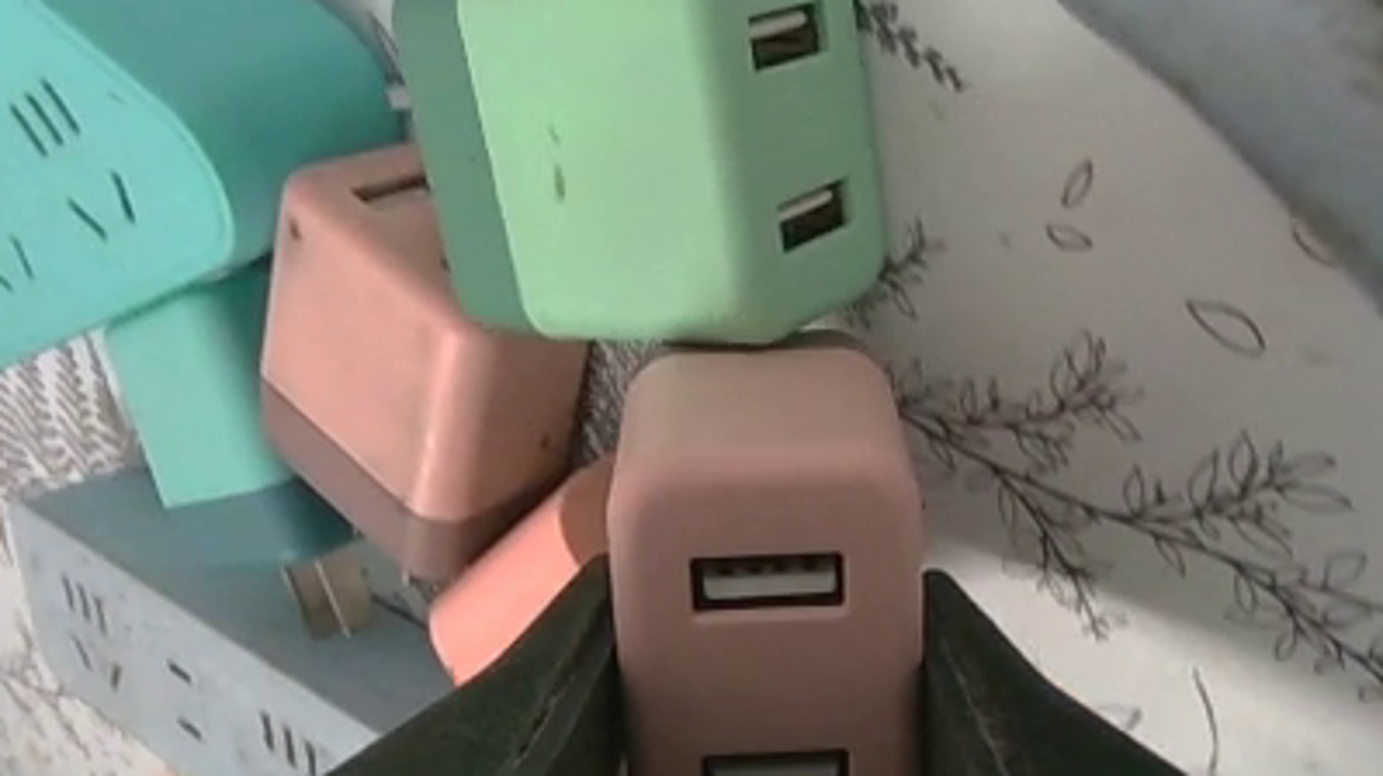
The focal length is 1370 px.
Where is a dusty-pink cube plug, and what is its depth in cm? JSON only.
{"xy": [760, 653], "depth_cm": 11.5}
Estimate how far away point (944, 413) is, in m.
0.154
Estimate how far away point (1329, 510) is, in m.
0.129
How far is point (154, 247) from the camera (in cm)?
19.0
